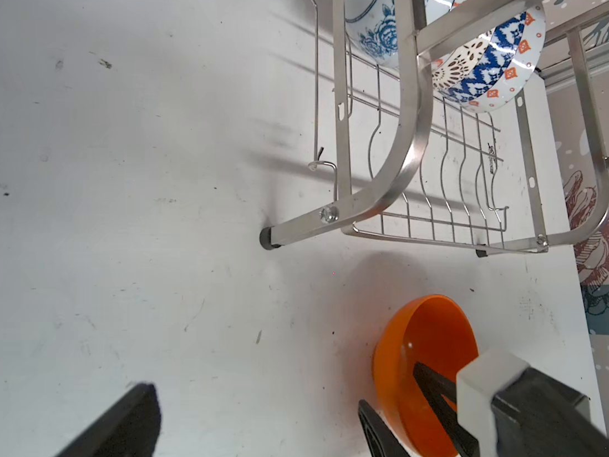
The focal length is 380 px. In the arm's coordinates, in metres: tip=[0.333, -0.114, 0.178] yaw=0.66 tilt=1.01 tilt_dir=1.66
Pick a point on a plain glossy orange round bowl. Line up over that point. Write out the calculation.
Plain glossy orange round bowl: pixel (426, 335)
Where the gripper would land: (139, 358)
Gap right in the picture ~ 0.237 m
Gap up in the picture ~ 0.006 m
Picture right, in the arm's axes = (cos(yaw), sin(yaw)) = (cos(0.66), sin(0.66)) = (0.790, 0.613)
Picture up, in the arm's axes = (-sin(yaw), cos(yaw)) = (-0.613, 0.790)
Move = gap right * picture right + gap up * picture up = 0.237 * (0.790, 0.613) + 0.006 * (-0.613, 0.790) = (0.184, 0.150) m
Goal = tip + move = (0.333, -0.114) + (0.184, 0.150) = (0.517, 0.036) m
Length of the move = sqrt(0.184**2 + 0.150**2) = 0.237 m
Lined up before the move (within 0.02 m)? 0.237 >= 0.02, so no
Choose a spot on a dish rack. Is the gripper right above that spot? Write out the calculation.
Dish rack: pixel (426, 199)
Where the gripper would land: (139, 358)
Gap right in the picture ~ 0.276 m
Gap up in the picture ~ 0.140 m
Picture right, in the arm's axes = (cos(yaw), sin(yaw)) = (cos(0.66), sin(0.66)) = (0.790, 0.613)
Picture up, in the arm's axes = (-sin(yaw), cos(yaw)) = (-0.613, 0.790)
Move = gap right * picture right + gap up * picture up = 0.276 * (0.790, 0.613) + 0.140 * (-0.613, 0.790) = (0.132, 0.280) m
Goal = tip + move = (0.333, -0.114) + (0.132, 0.280) = (0.465, 0.166) m
Length of the move = sqrt(0.132**2 + 0.280**2) = 0.310 m
Lined up (within 0.02 m)? 0.310 >= 0.02, so no
